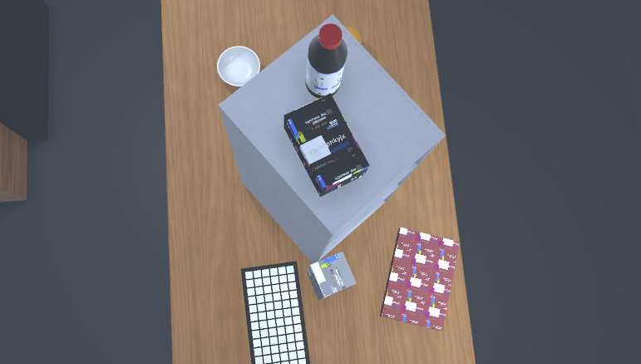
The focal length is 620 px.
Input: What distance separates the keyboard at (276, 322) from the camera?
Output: 1.41 m
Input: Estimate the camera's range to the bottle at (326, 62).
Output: 0.83 m
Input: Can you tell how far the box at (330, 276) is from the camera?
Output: 1.26 m
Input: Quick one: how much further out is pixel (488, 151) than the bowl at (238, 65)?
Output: 0.97 m
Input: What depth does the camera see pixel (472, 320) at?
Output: 2.38 m
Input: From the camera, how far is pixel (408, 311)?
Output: 1.42 m
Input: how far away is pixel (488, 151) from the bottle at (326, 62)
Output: 1.82 m
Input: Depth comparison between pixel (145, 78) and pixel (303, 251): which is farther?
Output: Pixel (145, 78)
